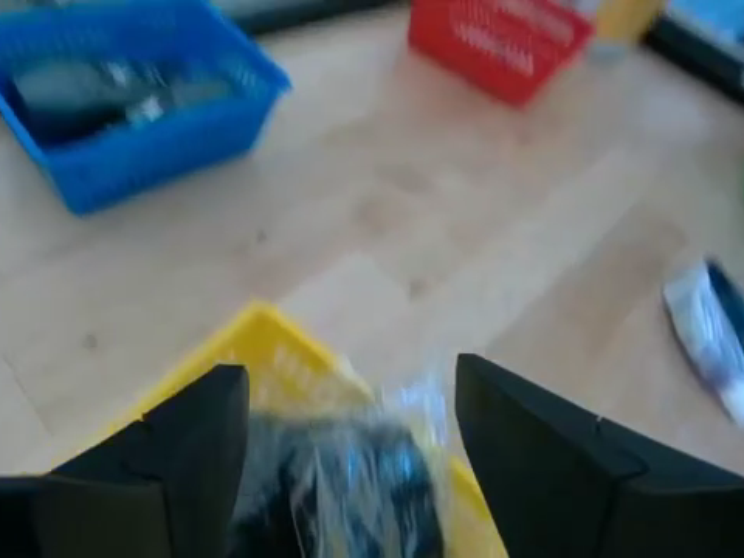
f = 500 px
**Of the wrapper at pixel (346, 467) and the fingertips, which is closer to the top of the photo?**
The fingertips.

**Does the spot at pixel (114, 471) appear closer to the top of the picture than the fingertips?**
No.

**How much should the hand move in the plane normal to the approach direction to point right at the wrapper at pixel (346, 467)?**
Right 0.2 inches, down 2.6 inches.

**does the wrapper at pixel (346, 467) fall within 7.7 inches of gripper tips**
Yes.

